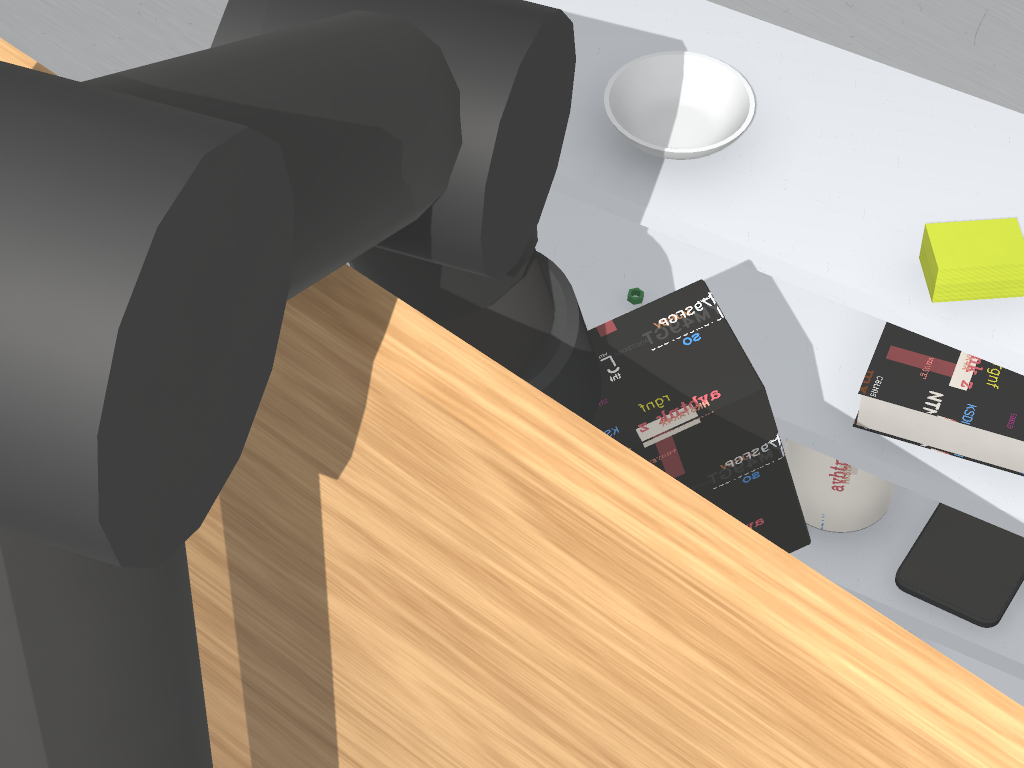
[request] Camera distance of point (6, 276)?
(1) 395 millimeters
(2) 80 millimeters
(3) 137 millimeters
(4) 232 millimeters
[reply] 1
[request] Is point (573, 378) further back in the scene than point (35, 76)?
(1) No
(2) Yes
[reply] 2
[request] How far away from the viewer does point (443, 16) sit?
(1) 686 millimeters
(2) 1495 millimeters
[reply] 1
[request] Estimate the camera's range to point (784, 215).
(1) 2927 millimeters
(2) 1480 millimeters
(3) 748 millimeters
[reply] 2
[request] Point (208, 445) is how far from the camera?
(1) 444 millimeters
(2) 298 millimeters
[reply] 1
[request] Say the depth of point (106, 734).
(1) 261 millimeters
(2) 491 millimeters
[reply] 2
